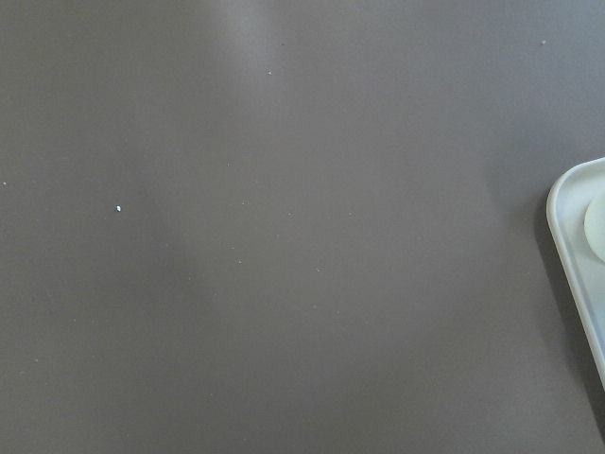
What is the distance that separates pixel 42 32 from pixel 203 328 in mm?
233

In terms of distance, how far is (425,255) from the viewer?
0.30 m

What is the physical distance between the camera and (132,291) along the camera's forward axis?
286 mm

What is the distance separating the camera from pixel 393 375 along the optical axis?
289mm

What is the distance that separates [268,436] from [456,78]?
0.906 ft

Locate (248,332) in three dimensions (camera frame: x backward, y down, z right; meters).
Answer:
(-0.287, 0.067, -0.036)

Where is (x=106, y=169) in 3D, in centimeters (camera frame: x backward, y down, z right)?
(-29.4, -4.0, -13.2)

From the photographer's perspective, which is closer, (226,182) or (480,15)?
(226,182)

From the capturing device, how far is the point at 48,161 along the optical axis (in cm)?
29.3

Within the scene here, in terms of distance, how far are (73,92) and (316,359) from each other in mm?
244

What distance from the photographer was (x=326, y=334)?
0.29m

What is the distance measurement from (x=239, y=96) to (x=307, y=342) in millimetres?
174

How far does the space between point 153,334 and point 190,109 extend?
0.500ft

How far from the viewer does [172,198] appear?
11.59 inches

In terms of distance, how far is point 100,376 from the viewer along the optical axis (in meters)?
0.28

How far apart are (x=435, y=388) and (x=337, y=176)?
0.15 meters

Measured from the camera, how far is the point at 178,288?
0.29 metres

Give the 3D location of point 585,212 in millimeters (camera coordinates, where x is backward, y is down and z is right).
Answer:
(-304, -12, 196)

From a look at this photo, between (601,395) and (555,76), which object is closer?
(601,395)

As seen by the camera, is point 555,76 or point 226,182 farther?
point 555,76

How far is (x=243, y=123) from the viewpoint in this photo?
0.994 ft
